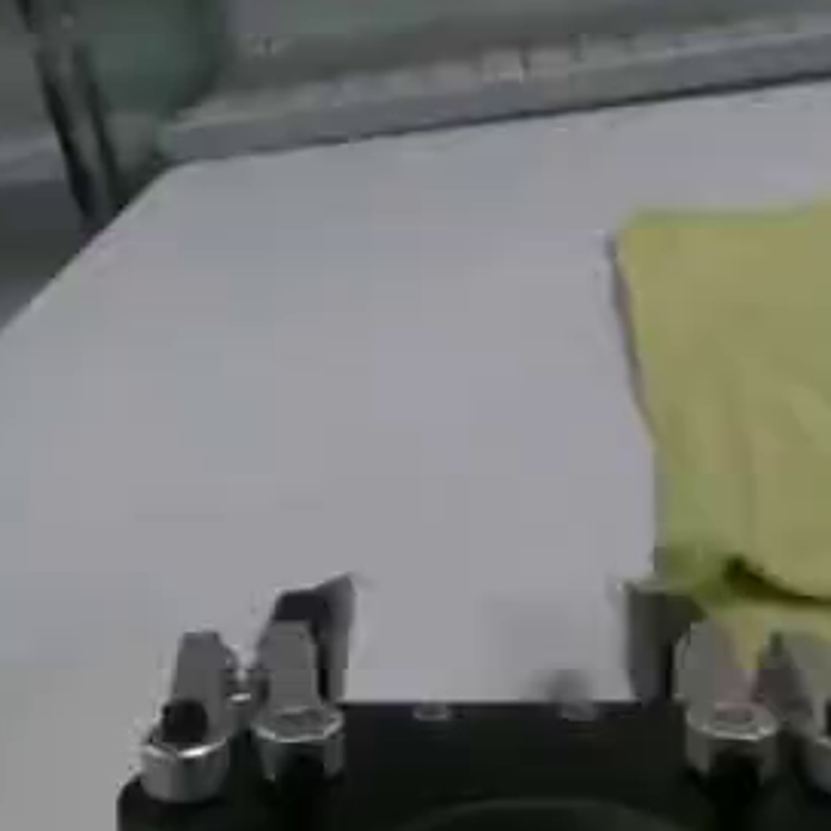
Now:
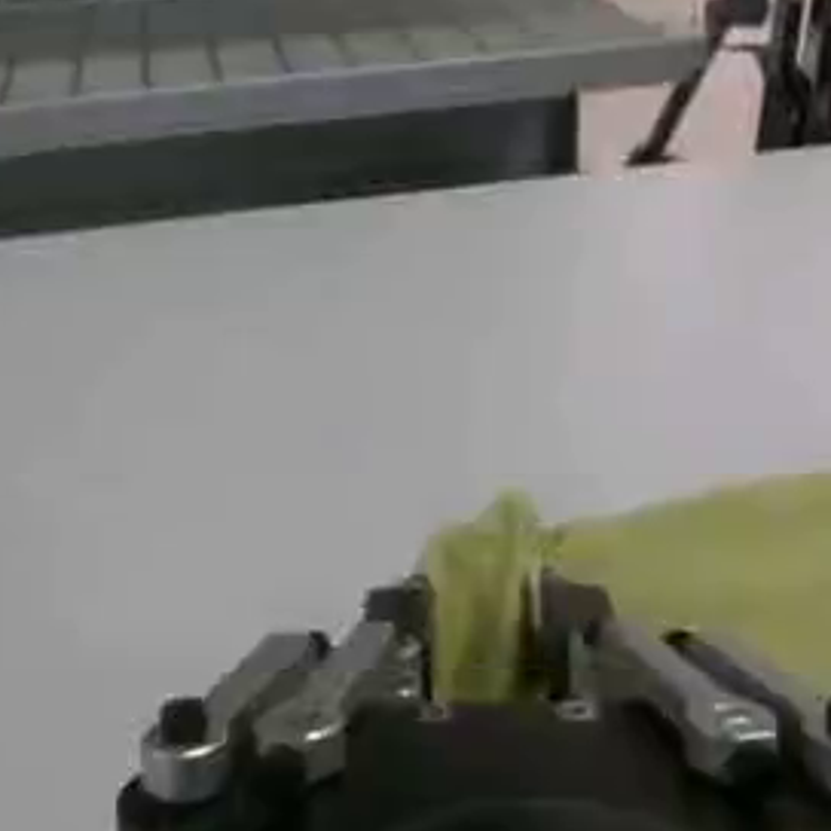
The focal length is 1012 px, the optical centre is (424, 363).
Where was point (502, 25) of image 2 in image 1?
[815, 13]
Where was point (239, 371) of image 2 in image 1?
[569, 173]
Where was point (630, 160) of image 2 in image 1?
out of view
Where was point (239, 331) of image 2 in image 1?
[572, 160]
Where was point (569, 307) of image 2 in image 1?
[769, 144]
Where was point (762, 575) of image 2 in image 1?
[820, 228]
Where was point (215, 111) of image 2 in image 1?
[575, 88]
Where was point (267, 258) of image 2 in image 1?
[592, 132]
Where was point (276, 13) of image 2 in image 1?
[628, 18]
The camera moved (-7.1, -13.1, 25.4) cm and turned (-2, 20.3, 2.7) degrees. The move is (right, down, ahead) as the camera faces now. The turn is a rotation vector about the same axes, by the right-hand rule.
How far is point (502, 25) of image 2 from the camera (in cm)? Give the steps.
Match in image 1: (815, 13)
Lens distortion: small
Without the rotation = (815, 13) rotated by (2, -20.3, -2.7) degrees = (425, -12)
Shift in x = 425 - 502 = -77 px
Pixels from centre = 425 - 424 = 1 px
Depth = (focal length * move right - pixels from centre * move ahead) / shift = (1012 * (-7.1) - 1 * 25.4) / (-77) = (-7185.2 - 25.4) / (-77) = -7210.6 / (-77) = 93.6 cm
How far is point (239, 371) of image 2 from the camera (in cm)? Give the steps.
Match in image 1: (569, 173)
Lens distortion: small
Without the rotation = (569, 173) rotated by (2, -20.3, -2.7) degrees = (196, 135)
Shift in y = 135 - 371 = -236 px
Pixels from centre = 135 - 363 = -228 px
Depth = (focal length * move down - pixels from centre * move ahead) / shift = (1012 * (-13.1) - (-228) * 25.4) / (-236) = (-13257.2 - (-5791.2)) / (-236) = -7466 / (-236) = 31.6 cm
